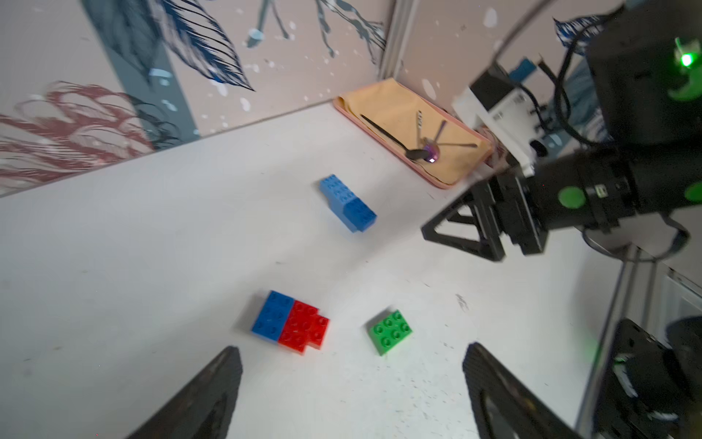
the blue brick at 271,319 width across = 0.03m
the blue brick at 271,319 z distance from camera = 0.29m
